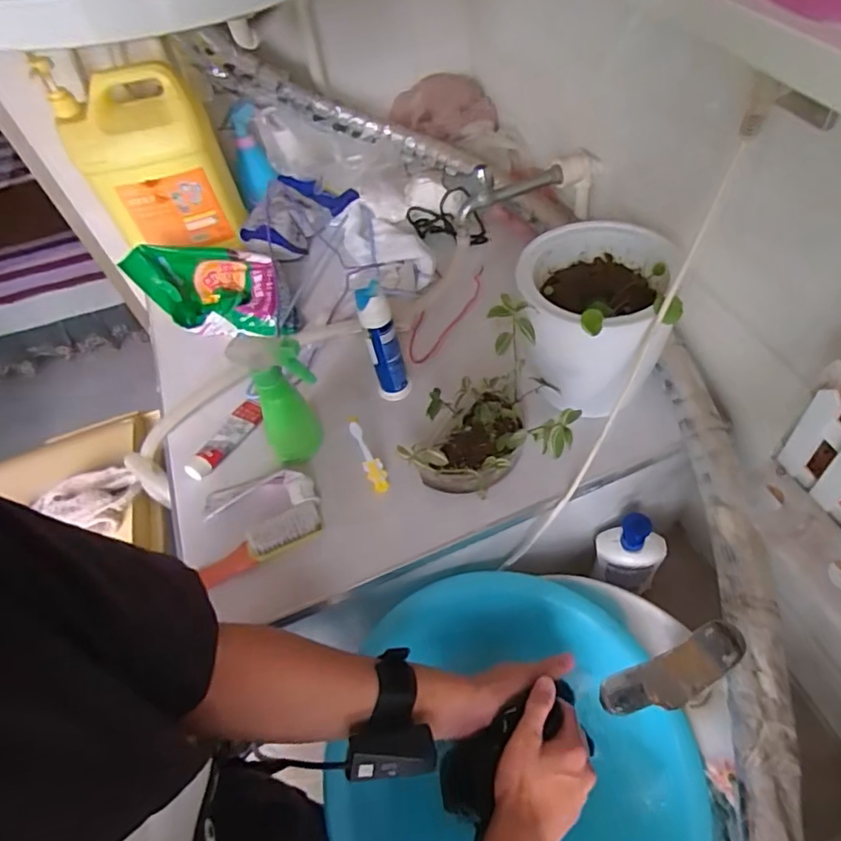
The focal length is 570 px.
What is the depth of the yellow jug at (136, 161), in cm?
85.1
